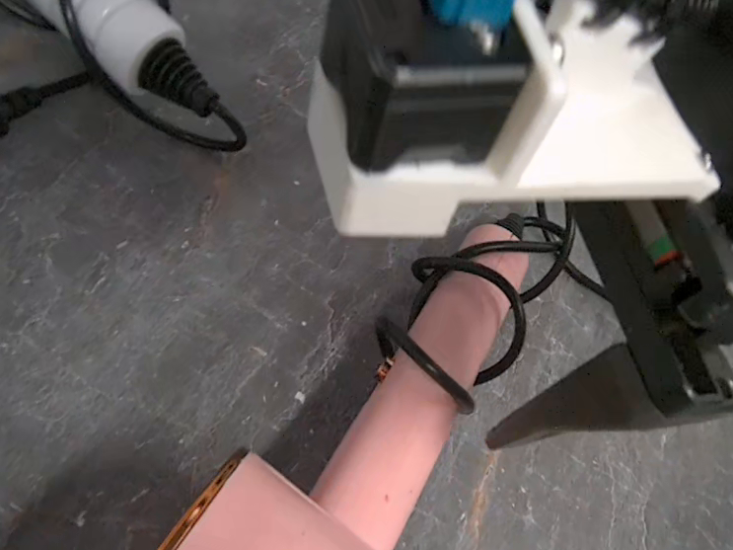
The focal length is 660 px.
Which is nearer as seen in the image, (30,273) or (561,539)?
(30,273)

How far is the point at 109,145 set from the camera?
11.85 inches

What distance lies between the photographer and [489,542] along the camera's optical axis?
0.887 ft

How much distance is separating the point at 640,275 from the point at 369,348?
0.500 feet

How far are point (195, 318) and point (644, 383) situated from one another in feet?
0.59

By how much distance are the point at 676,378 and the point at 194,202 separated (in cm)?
21.7

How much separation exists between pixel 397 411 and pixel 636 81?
0.423 feet

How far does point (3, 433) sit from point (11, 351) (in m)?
0.03

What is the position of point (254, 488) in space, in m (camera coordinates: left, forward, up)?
(0.030, 0.180, -0.055)

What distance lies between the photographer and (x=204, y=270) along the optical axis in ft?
0.94

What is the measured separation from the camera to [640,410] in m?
0.16

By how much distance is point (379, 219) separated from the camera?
0.14 m

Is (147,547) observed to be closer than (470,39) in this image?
No

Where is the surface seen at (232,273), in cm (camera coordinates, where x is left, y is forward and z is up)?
(5.6, 29.1, 0.0)

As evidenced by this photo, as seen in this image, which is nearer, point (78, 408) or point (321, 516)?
point (321, 516)

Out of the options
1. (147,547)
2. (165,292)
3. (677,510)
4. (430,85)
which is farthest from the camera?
(677,510)

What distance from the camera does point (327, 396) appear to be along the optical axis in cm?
27.8

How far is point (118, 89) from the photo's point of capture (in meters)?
0.29

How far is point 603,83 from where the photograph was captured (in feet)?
0.50

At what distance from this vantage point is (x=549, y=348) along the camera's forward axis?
1.099ft

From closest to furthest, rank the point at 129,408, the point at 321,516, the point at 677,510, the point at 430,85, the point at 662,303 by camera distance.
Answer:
the point at 430,85 < the point at 662,303 < the point at 321,516 < the point at 129,408 < the point at 677,510

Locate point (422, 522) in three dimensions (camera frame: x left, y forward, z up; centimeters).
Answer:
(-2.4, 26.5, -9.5)

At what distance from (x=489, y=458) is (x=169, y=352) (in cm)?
14.3
